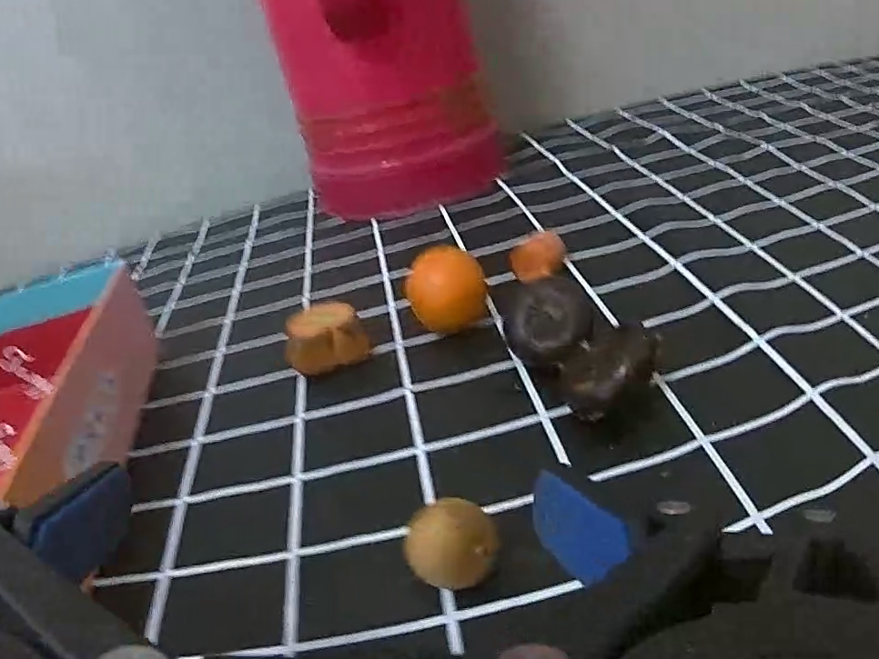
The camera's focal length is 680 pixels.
The breadth of the round orange @ (x=445, y=289) is about 3.4 centimetres.
The camera depth at the round orange @ (x=445, y=289) is 28.6 centimetres.
